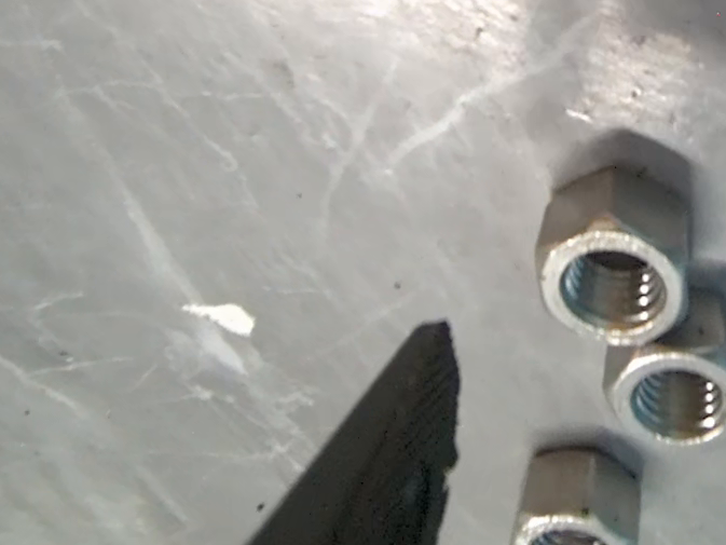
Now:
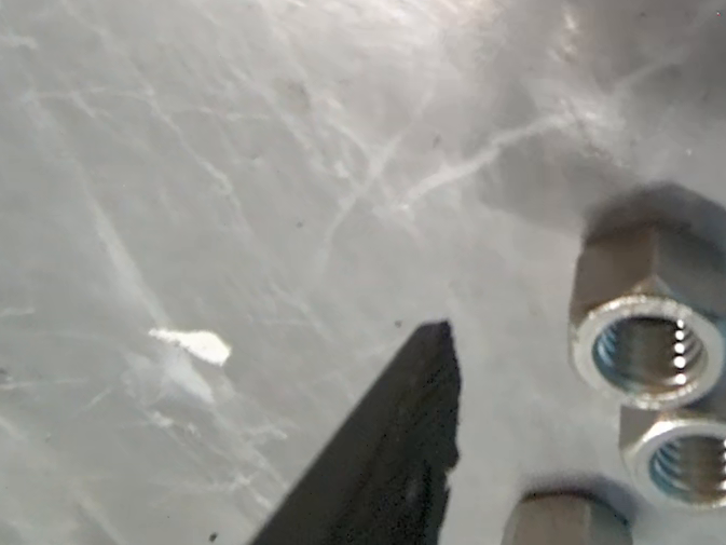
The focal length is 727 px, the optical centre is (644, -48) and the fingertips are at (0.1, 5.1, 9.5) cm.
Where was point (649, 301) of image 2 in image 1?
[605, 236]
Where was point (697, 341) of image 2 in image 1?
[656, 274]
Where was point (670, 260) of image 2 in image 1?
[626, 200]
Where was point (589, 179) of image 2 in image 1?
[548, 131]
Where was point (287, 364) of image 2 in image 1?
[305, 331]
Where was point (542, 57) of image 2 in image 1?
[488, 18]
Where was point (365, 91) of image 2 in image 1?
[339, 63]
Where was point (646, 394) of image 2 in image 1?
[615, 330]
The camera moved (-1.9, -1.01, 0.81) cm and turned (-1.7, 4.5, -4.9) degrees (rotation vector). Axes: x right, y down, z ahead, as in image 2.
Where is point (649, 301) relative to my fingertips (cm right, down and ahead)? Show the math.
Match in image 1: (605, 236)
Lens distortion: small
Without the rotation = (605, 236) rotated by (1.7, -4.5, 4.9) degrees = (525, 207)
Shift in x = 525 - 649 = -124 px
Pixels from centre = 525 - 644 = -119 px
Depth = (focal length * move right - pixels from centre * move ahead) / shift = (727 * (-1.9) - (-119) * 0.81) / (-124) = (-1381.3 - (-96.39)) / (-124) = -1284.91 / (-124) = 10.4 cm
Right of the camera ~ 0.1 cm
Down from the camera ~ 4.6 cm
Offset = (right, down, depth) - fingertips = (0.1, 4.6, 10.4) - (0.1, 5.1, 9.5) = (0.0, -0.5, 0.9) cm
Between the fingers? maybe
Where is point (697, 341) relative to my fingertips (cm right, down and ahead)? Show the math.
Match in image 1: (656, 274)
Lens distortion: small
Without the rotation = (656, 274) rotated by (1.7, -4.5, 4.9) degrees = (573, 247)
Shift in x = 573 - 697 = -124 px
Pixels from centre = 573 - 644 = -71 px
Depth = (focal length * move right - pixels from centre * move ahead) / shift = (727 * (-1.9) - (-71) * 0.81) / (-124) = (-1381.3 - (-57.51)) / (-124) = -1323.79 / (-124) = 10.7 cm
Right of the camera ~ 0.8 cm
Down from the camera ~ 5.3 cm
Offset = (right, down, depth) - fingertips = (0.8, 5.3, 10.7) - (0.1, 5.1, 9.5) = (0.7, 0.2, 1.2) cm
Between the fingers? maybe
